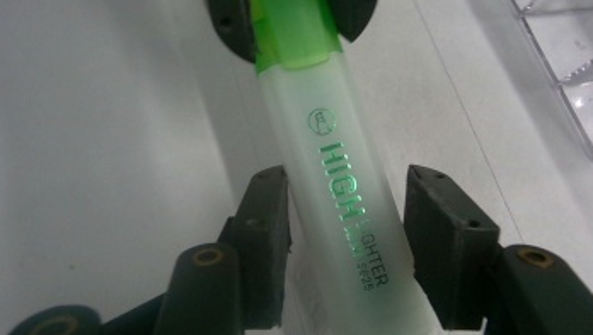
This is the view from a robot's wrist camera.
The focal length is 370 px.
Judging by depth only, is the frosted barrel @ (338, 201) nearer to the viewer than the spot at (17, 114)?
Options: No | Yes
Yes
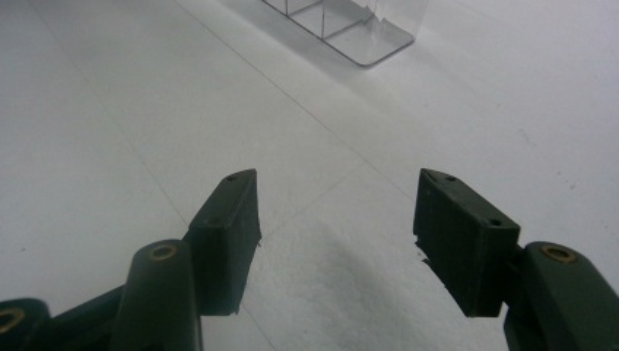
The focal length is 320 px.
Judging by depth only, is the box @ (351, 29) nearer to the viewer than the spot at (551, 204)?
Options: Yes | No
No
